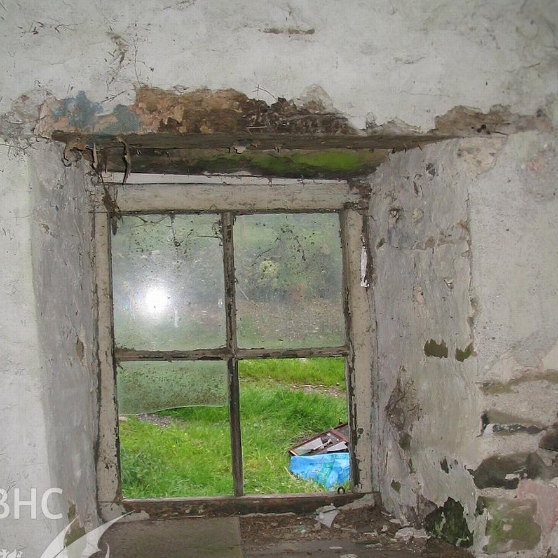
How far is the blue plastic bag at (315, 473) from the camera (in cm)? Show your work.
Opposite edges: (288, 469), (350, 465)
Actual span ≈ 26.2 cm
Span in the image = √((350 - 288)² + (469 - 465)²) = 62 px
Focal length ≈ 550 px
Distance = focal length · actual span / span in the image = 550 · 26.2 / 62 = 232.4 cm
